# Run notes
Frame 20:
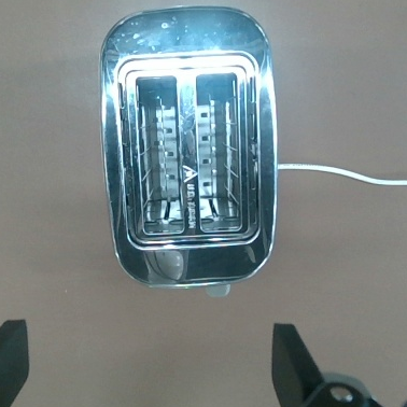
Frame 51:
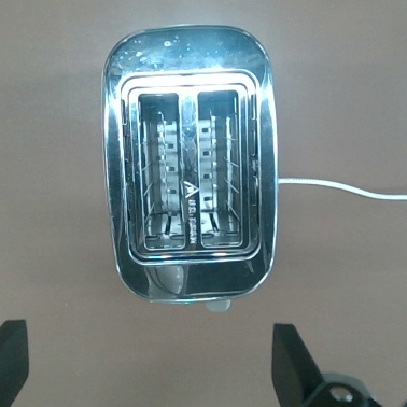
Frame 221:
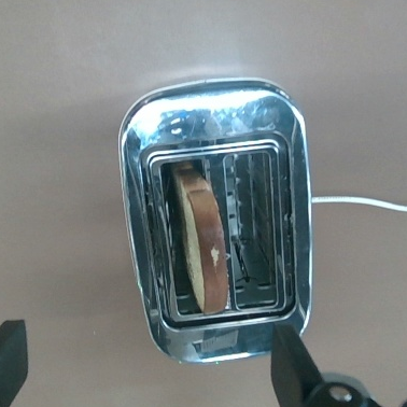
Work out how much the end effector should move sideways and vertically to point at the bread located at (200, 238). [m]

0.026 m right / 0.003 m up

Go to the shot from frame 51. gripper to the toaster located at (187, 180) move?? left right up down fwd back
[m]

0.019 m right / 0.036 m up / 0.216 m forward

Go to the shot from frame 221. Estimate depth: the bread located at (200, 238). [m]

0.301 m

